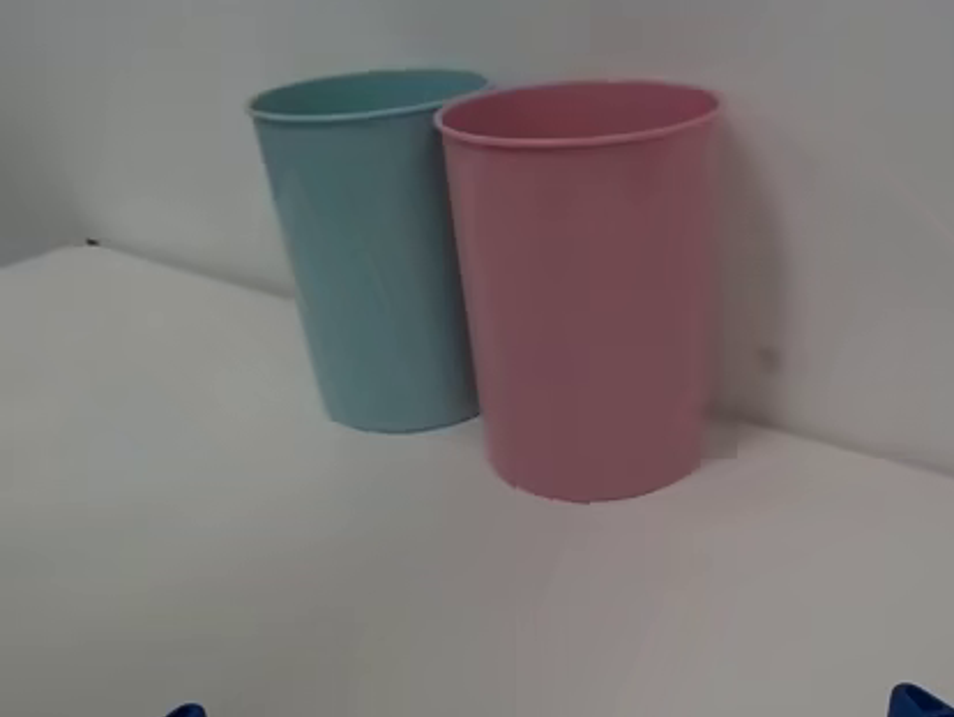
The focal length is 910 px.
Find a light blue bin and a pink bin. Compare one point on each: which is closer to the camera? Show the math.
Light blue bin: at (358, 190), depth ~ 56.1 cm
Pink bin: at (586, 245), depth ~ 47.5 cm
Depths: 47.5 < 56.1
Closer to the camera: pink bin
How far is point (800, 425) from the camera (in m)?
0.611
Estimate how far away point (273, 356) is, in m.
0.774
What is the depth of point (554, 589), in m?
0.495
